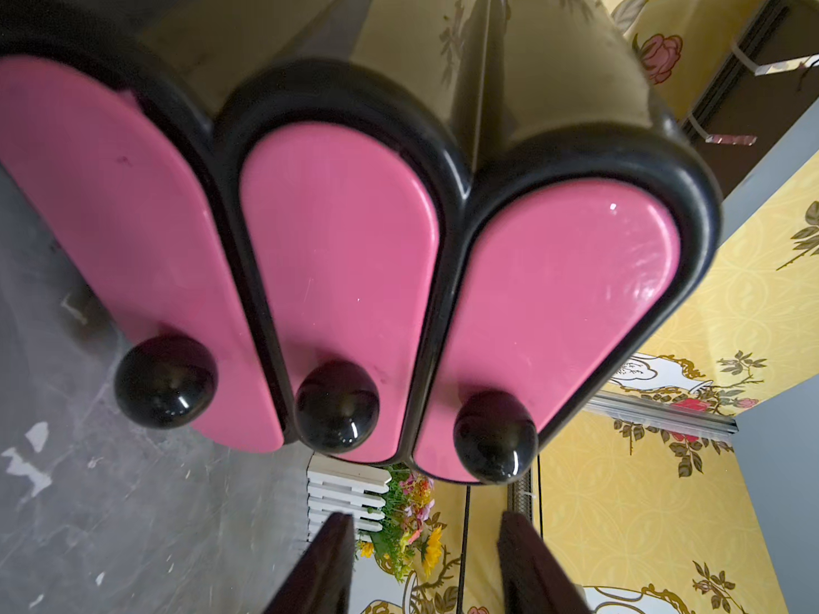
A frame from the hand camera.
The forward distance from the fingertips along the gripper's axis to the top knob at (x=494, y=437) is 0.03 meters.
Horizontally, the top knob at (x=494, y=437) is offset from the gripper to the right.
